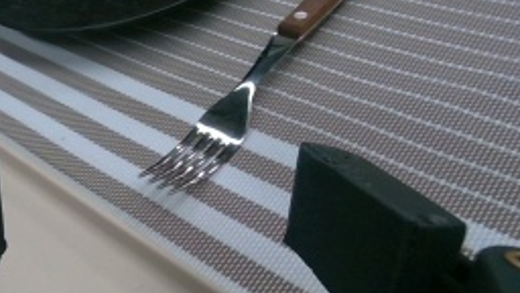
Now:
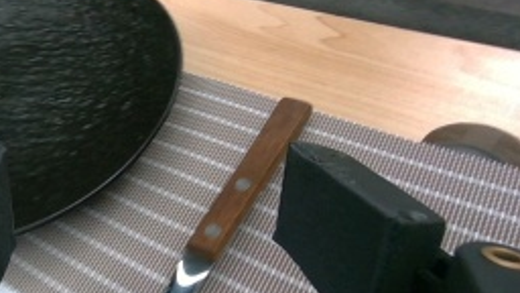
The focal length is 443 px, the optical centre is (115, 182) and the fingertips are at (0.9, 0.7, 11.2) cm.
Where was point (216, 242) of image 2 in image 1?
[302, 24]
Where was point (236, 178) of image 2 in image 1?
out of view
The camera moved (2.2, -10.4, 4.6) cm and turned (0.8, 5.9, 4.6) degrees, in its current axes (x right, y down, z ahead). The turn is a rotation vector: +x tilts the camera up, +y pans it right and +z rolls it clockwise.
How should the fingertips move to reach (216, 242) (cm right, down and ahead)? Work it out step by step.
Same point in image 1: (302, 24)
Lens distortion: small
Without the rotation = (302, 24) rotated by (-0.8, -5.9, -4.6) degrees = (237, 24)
Shift in y = 24 - 242 = -218 px
Pixels from centre = 24 - 182 = -158 px
Depth = (focal length * move down - pixels from centre * move ahead) / shift = (443 * (-10.4) - (-158) * 4.6) / (-218) = (-4607.2 - (-726.8)) / (-218) = -3880.4 / (-218) = 17.8 cm
Right of the camera = (x - centre x) * depth / focal length = (216 - 115) * 17.8 / 443 = 4.1 cm
Down from the camera = (y - centre y) * depth / focal length = (242 - 182) * 17.8 / 443 = 2.4 cm
From the fingertips = (right, down, depth) - fingertips = (4.1, 2.4, 17.8) - (0.9, 0.7, 11.2) = (3.2, 1.7, 6.6) cm
If I closed now, would that point be between the fingertips? no
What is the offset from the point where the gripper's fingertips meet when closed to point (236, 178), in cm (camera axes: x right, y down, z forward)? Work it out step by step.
Same point in image 1: out of view, so can't triangulate
Estimated depth: about 19.3 cm
Right of the camera = (x - centre x) * depth / focal length = (236 - 115) * 19.3 / 443 = 5.3 cm
Down from the camera = (y - centre y) * depth / focal length = (178 - 182) * 19.3 / 443 = -0.2 cm
From the fingertips = (right, down, depth) - fingertips = (5.3, -0.2, 19.3) - (0.9, 0.7, 11.2) = (4.4, -0.9, 8.1) cm
If I closed now, would that point be between the fingertips? no
